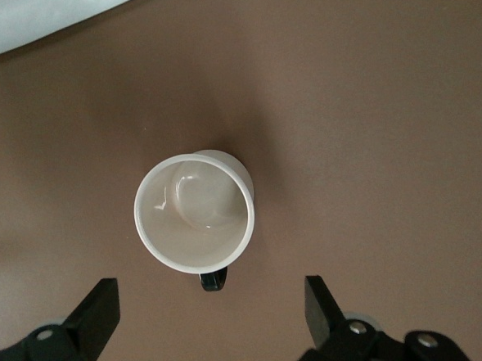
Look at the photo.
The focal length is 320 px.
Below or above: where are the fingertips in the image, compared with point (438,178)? Below.
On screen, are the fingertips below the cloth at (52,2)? Yes.
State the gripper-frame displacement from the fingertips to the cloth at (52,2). Left: 16.9 cm, up: 20.5 cm and forward: 17.7 cm.
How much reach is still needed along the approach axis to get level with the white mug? Approximately 16.4 cm.
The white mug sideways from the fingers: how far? Left: 2.7 cm.
